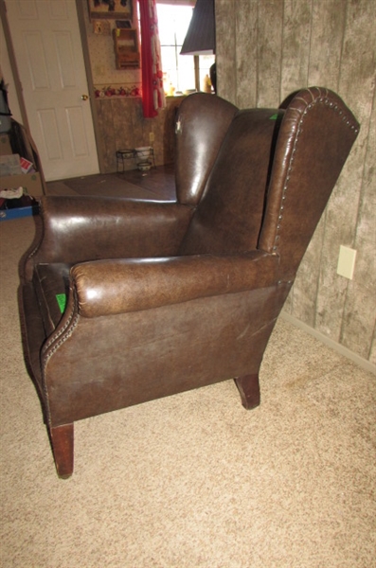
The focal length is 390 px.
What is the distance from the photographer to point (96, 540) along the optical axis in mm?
984

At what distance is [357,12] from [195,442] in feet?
4.80

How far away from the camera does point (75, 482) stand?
1142 mm

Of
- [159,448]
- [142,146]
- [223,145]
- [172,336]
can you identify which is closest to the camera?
[172,336]

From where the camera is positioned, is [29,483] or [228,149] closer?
[29,483]

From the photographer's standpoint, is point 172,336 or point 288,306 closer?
point 172,336

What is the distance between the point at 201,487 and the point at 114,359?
1.51ft

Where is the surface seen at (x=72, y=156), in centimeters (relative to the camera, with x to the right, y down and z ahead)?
(-159, -175, 534)

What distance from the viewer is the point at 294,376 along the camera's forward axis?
1537 millimetres

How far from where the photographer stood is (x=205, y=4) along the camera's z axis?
184 centimetres

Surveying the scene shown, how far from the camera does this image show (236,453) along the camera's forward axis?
121 cm

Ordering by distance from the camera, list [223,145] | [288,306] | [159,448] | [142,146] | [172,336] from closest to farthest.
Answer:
[172,336] → [159,448] → [223,145] → [288,306] → [142,146]

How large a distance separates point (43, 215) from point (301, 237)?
0.95 meters

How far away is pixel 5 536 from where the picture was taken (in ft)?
3.29

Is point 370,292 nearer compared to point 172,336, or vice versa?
point 172,336

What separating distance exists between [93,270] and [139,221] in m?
0.72

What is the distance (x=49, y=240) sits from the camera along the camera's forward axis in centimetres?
147

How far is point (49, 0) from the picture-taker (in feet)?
15.0

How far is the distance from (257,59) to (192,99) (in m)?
0.43

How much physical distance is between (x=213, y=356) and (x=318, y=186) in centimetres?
56

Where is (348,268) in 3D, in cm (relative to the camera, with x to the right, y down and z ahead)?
(61, -6, 149)

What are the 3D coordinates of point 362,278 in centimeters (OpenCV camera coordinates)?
(65, -2, 145)

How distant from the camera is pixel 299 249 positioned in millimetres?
1089
